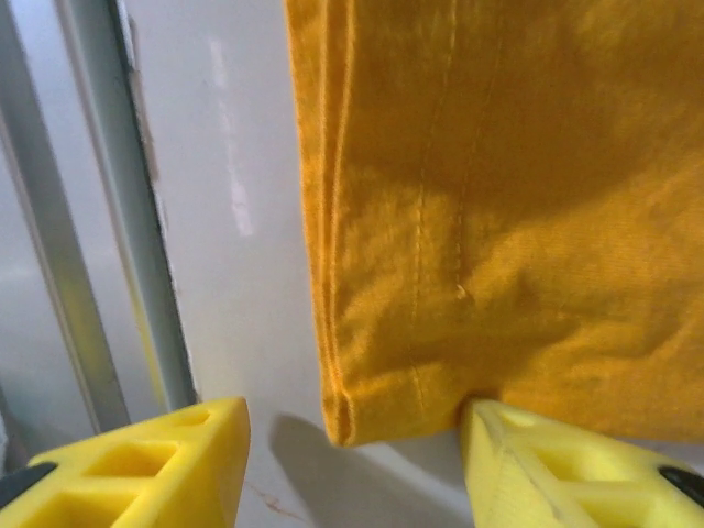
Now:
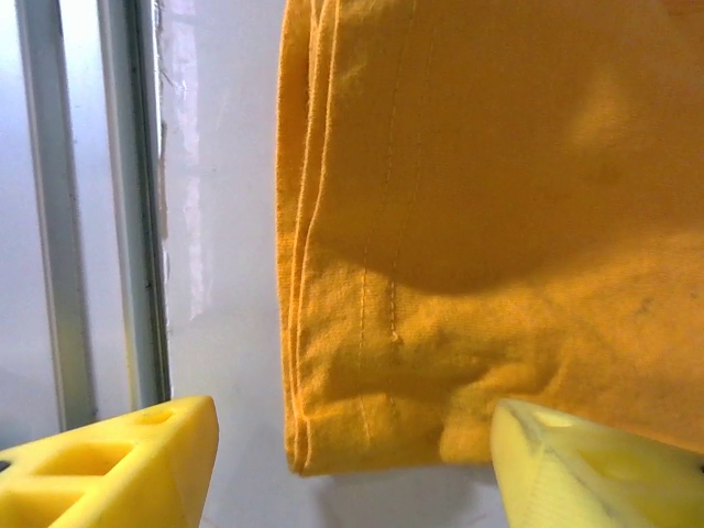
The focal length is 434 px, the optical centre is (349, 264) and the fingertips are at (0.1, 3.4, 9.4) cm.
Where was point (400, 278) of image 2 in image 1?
[472, 211]
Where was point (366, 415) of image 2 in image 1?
[420, 382]
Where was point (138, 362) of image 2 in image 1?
[150, 323]
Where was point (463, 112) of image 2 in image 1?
out of view
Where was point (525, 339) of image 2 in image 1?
[638, 294]
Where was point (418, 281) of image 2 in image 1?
[496, 213]
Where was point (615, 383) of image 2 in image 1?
out of view
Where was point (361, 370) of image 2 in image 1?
[414, 333]
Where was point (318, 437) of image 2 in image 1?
[363, 414]
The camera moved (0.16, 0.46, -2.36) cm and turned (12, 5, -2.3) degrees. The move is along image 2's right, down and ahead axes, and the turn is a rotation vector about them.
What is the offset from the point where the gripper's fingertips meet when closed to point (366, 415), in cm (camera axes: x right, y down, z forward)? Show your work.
Same point in image 1: (420, 382)
Lens distortion: small
Without the rotation = (420, 382) rotated by (-12, -5, 2.3) degrees = (379, 488)
Shift in y = 488 - 415 = 73 px
Pixels from centre = 488 - 264 = 224 px
Depth = (focal length × move down - pixels from centre × move ahead) / shift = (434 × 0.46 - 224 × (-2.36)) / 73 = (199.64 - (-528.64)) / 73 = 728.28 / 73 = 10.0 cm
Right of the camera = (x - centre x) × depth / focal length = (366 - 349) × 10.0 / 434 = 0.4 cm
Down from the camera = (y - centre y) × depth / focal length = (415 - 264) × 10.0 / 434 = 3.5 cm
Offset = (right, down, depth) - fingertips = (0.4, 3.5, 10.0) - (0.1, 3.4, 9.4) = (0.3, 0.1, 0.6) cm
Between the fingers? yes
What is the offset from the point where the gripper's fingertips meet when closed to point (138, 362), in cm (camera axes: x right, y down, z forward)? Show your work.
Same point in image 1: (150, 323)
Lens distortion: small
Without the rotation = (150, 323) rotated by (-12, -5, 2.3) degrees = (86, 415)
Shift in y = 415 - 362 = 53 px
Pixels from centre = 415 - 264 = 151 px
Depth = (focal length × move down - pixels from centre × move ahead) / shift = (434 × 0.46 - 151 × (-2.36)) / 53 = (199.64 - (-356.36)) / 53 = 556 / 53 = 10.5 cm
Right of the camera = (x - centre x) × depth / focal length = (138 - 349) × 10.5 / 434 = -5.1 cm
Down from the camera = (y - centre y) × depth / focal length = (362 - 264) × 10.5 / 434 = 2.4 cm
Offset = (right, down, depth) - fingertips = (-5.1, 2.4, 10.5) - (0.1, 3.4, 9.4) = (-5.2, -1.0, 1.1) cm
Between the fingers? no
